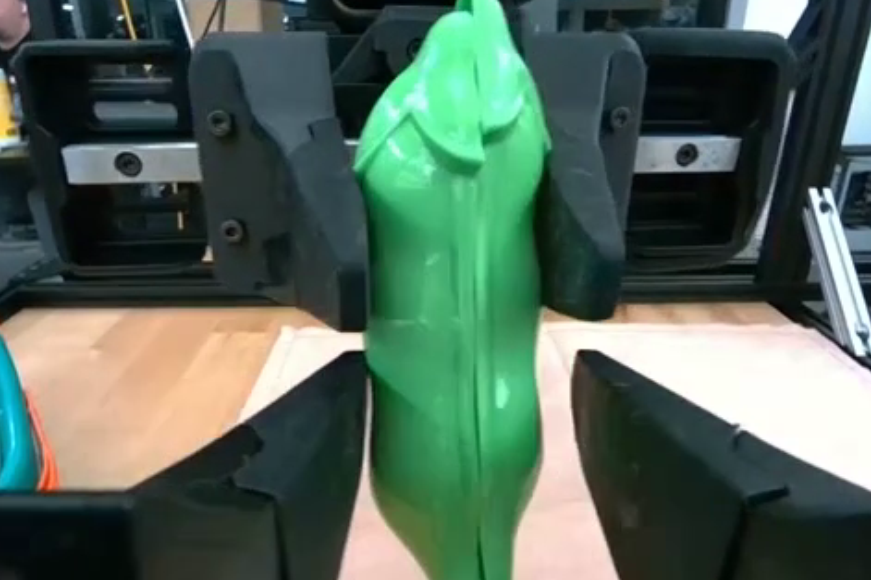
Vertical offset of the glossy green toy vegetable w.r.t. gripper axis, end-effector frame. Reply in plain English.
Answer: Around 43 mm up, I think.
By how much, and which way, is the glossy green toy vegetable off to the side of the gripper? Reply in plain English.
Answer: Estimate: 5 mm left.
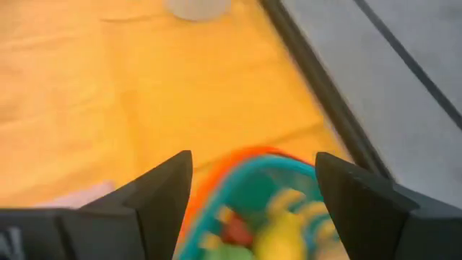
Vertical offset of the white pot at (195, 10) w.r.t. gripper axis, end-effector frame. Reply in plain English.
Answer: Around 94 mm up, I think.
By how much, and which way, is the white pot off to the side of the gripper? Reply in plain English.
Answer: Estimate: 57 mm left.
